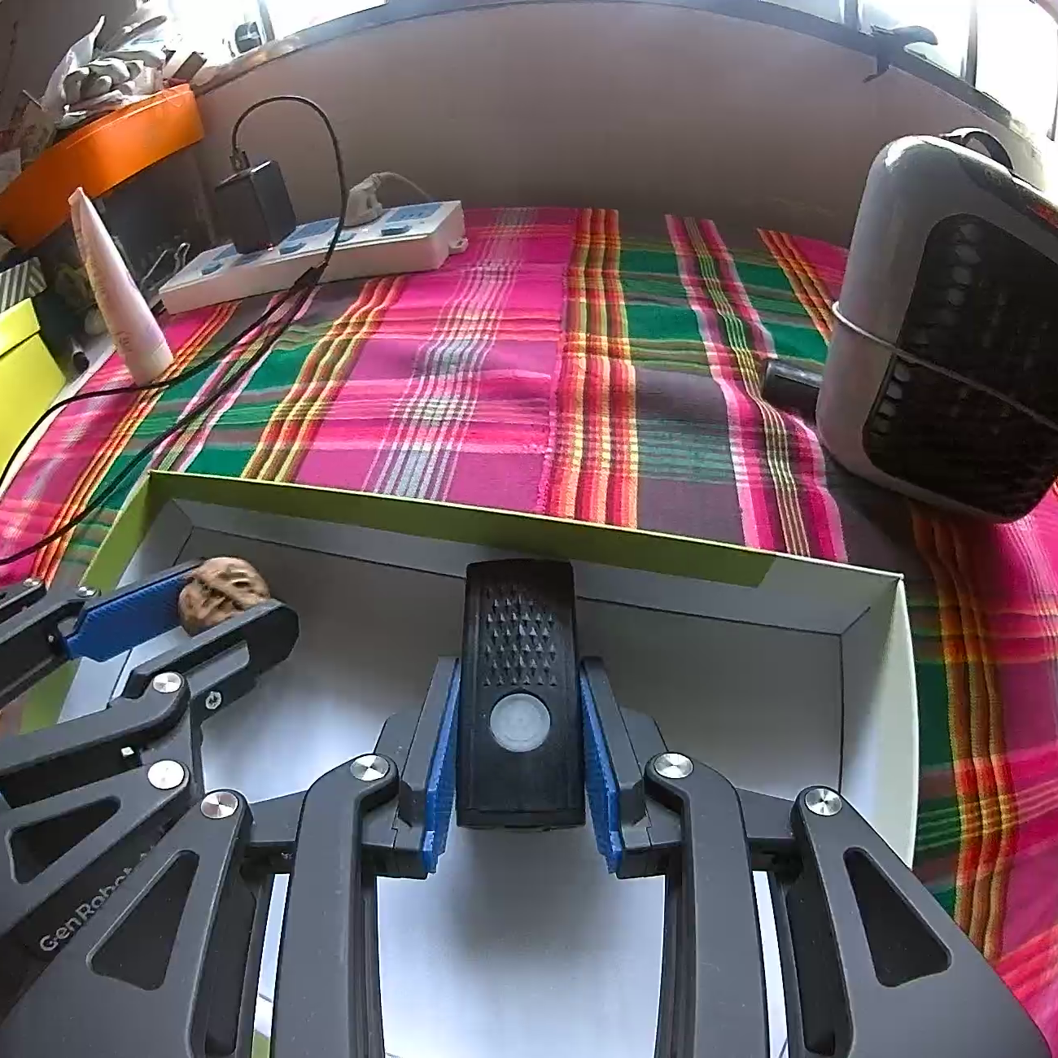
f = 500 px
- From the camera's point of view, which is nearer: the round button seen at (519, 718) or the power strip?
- the round button
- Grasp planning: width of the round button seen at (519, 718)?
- 1.3 centimeters
